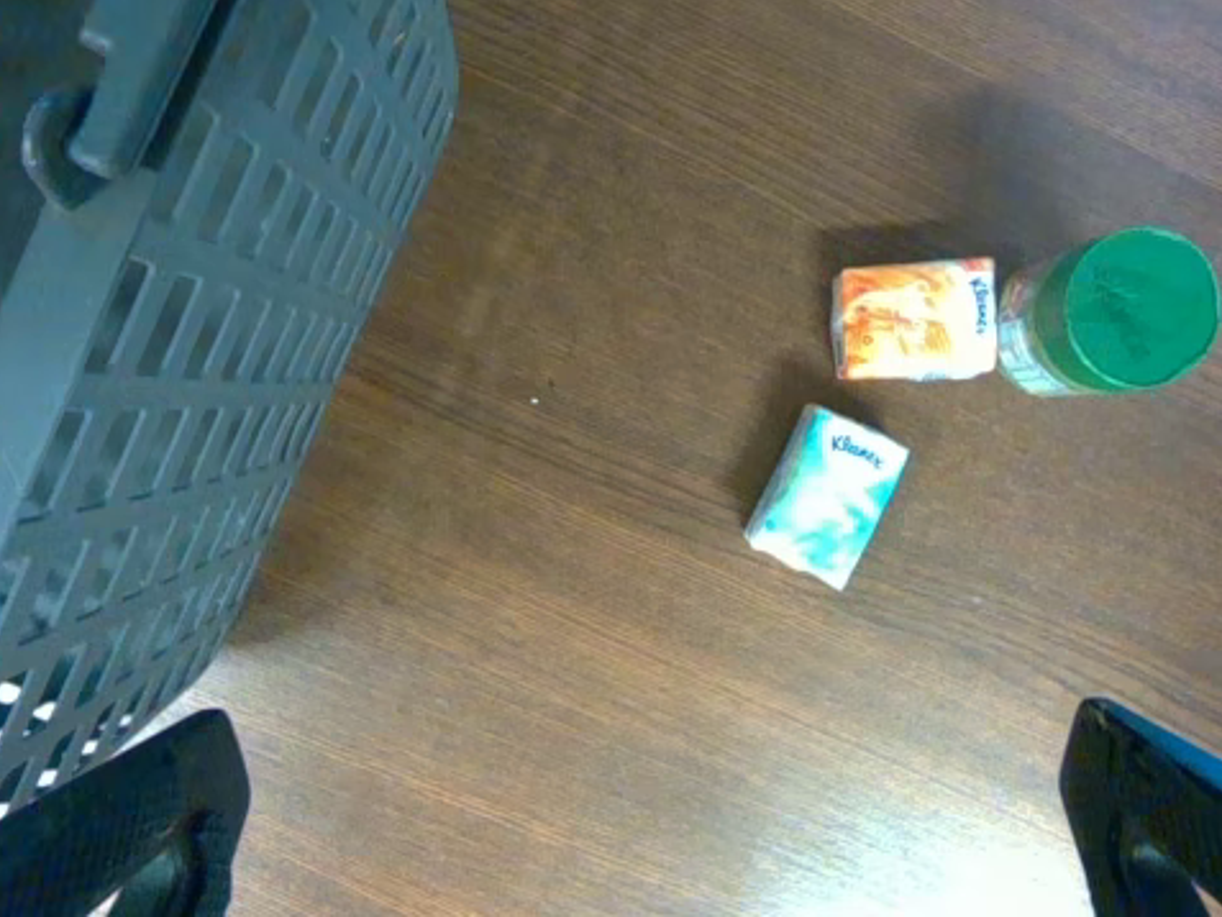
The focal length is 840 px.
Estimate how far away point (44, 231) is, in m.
0.164
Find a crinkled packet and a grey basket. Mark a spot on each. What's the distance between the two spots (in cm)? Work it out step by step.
Crinkled packet: pixel (831, 485), depth ≈ 39.0 cm
Grey basket: pixel (70, 557), depth ≈ 21.1 cm
Difference in the image plane ≈ 23.1 cm
Depth difference = 39.0 − 21.1 = 17.9 cm
Straight-line distance = √(difference in the image plane² + depth difference²) = √(23.1² + 17.9²) = 29.2 cm
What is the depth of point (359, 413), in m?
0.414
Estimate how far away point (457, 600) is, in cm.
41.9
